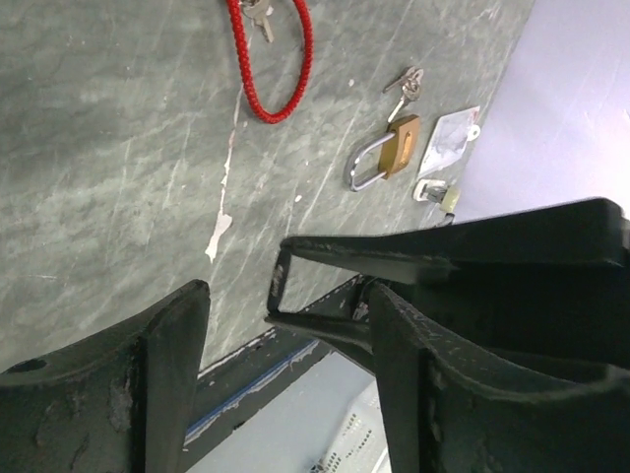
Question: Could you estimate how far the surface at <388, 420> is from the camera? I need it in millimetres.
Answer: 108

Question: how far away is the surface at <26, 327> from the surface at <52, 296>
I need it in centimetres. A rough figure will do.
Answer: 2

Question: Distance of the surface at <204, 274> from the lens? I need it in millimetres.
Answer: 278

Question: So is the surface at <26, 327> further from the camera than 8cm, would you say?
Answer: yes

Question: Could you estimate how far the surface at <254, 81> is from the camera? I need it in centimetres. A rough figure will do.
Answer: 24

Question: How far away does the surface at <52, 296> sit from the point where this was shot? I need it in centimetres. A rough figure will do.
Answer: 19

